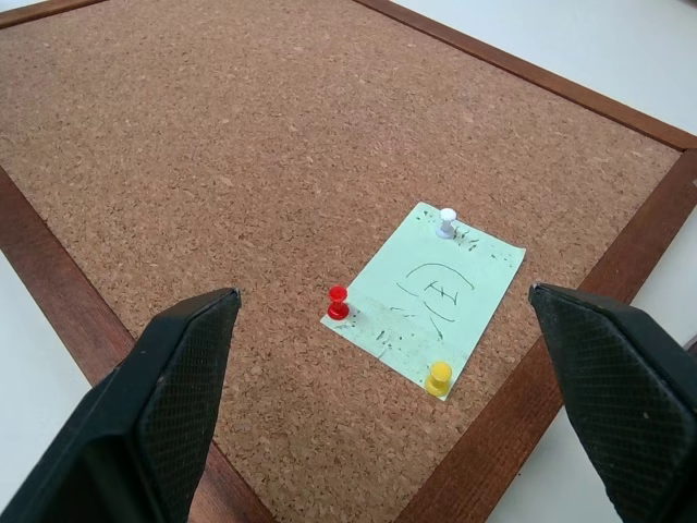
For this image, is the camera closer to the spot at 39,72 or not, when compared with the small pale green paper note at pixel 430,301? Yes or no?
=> no
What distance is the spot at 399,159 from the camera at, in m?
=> From where the picture was taken, the spot at 399,159 is about 0.211 m away.
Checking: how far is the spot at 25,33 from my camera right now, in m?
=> Along the camera's viewing axis, the spot at 25,33 is 0.270 m out.
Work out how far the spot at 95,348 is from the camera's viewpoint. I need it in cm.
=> From where the picture was taken, the spot at 95,348 is about 14.2 cm away.
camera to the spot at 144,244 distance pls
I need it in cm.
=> The depth of the spot at 144,244 is 17.2 cm.
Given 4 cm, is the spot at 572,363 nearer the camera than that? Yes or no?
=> no
